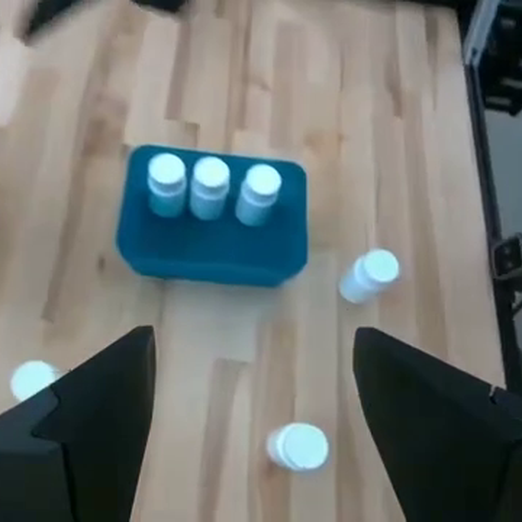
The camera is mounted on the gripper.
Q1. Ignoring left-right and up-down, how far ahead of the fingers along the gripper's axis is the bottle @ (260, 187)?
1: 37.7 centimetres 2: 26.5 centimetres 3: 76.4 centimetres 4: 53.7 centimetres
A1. 1

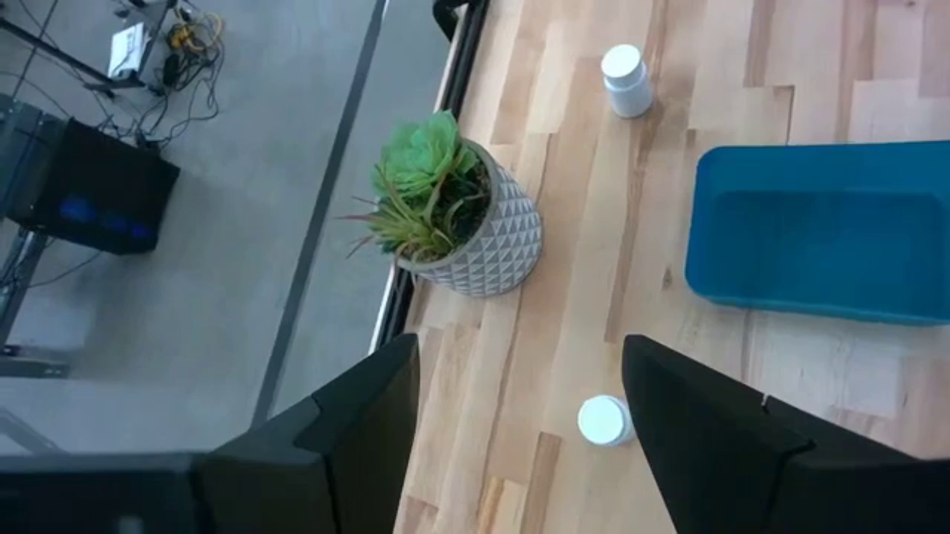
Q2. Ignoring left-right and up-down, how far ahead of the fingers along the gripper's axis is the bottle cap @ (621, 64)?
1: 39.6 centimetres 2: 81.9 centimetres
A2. 1

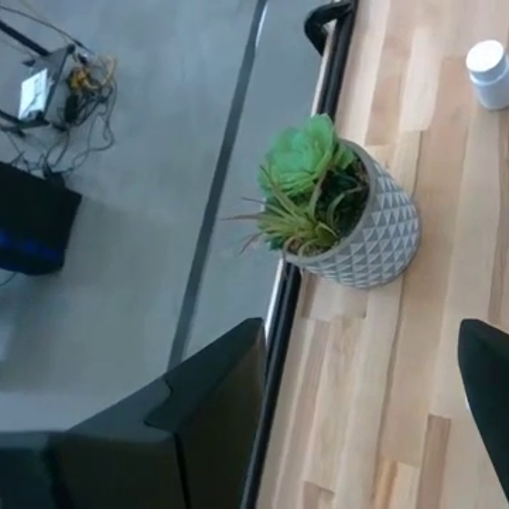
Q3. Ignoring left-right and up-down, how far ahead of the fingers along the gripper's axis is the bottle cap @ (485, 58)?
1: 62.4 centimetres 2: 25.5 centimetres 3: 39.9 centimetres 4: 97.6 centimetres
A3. 3

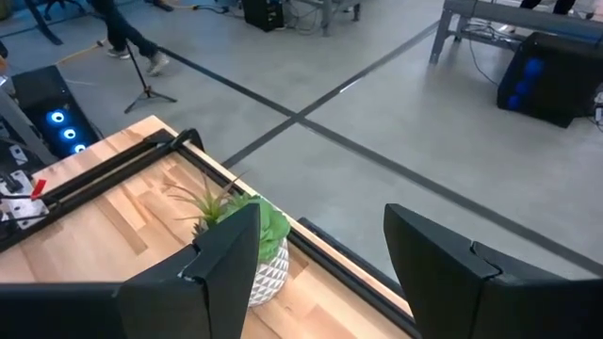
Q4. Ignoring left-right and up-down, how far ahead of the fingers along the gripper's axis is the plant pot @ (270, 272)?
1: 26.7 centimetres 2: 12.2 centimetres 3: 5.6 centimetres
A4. 1

